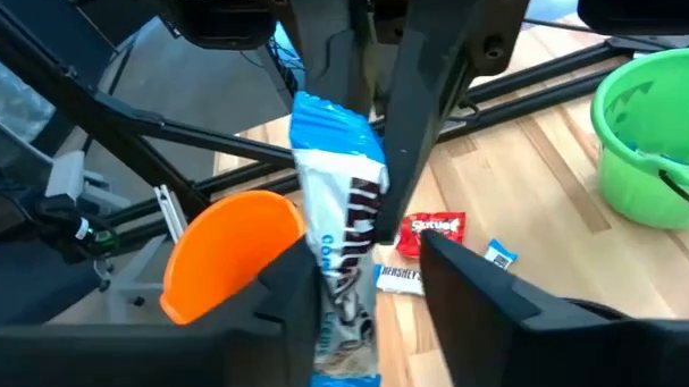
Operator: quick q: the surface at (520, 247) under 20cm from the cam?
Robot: No.
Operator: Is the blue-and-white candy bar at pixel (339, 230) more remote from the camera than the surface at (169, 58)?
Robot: No.
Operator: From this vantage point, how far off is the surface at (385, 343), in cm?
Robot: 42.5
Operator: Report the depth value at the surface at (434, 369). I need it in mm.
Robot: 395
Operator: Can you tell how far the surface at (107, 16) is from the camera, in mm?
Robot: 2982
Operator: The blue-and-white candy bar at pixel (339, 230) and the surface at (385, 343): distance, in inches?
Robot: 14.9
